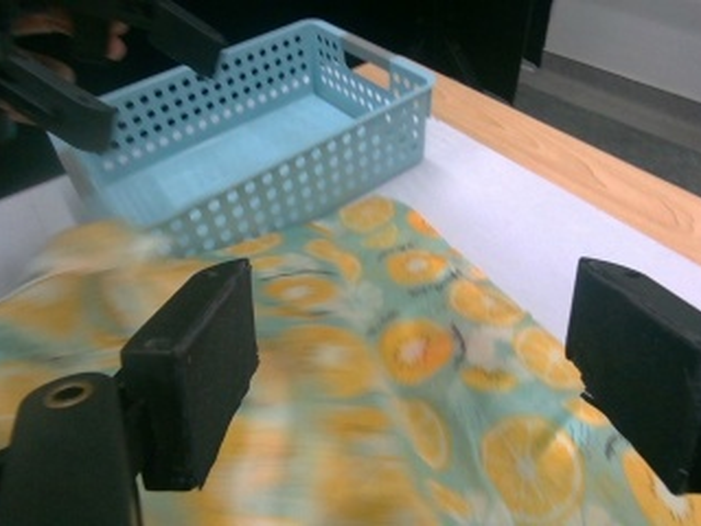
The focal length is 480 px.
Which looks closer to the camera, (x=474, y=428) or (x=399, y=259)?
(x=474, y=428)

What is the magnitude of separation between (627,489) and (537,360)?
76 millimetres

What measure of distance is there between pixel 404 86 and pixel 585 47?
148.0cm

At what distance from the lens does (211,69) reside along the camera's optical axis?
0.26 meters

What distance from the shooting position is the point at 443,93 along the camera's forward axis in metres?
0.57

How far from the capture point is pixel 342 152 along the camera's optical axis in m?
0.39

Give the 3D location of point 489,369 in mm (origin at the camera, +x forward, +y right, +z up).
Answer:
(270, 80, -61)

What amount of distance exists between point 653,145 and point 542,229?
1.30 m

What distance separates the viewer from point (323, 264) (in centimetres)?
35.2

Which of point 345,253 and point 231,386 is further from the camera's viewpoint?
point 345,253

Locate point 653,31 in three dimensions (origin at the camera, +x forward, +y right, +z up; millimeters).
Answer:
(1387, 914, 696)

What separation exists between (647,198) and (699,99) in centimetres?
132.4

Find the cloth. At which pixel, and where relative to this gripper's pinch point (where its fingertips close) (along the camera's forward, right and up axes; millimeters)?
(388, 248), offset (259, 17, 20)

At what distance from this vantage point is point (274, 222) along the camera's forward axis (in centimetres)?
39.0

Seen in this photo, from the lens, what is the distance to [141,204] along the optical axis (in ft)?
1.52

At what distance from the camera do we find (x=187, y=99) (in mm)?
489

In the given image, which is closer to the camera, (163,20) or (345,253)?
(163,20)

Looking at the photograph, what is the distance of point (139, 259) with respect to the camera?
1.010ft
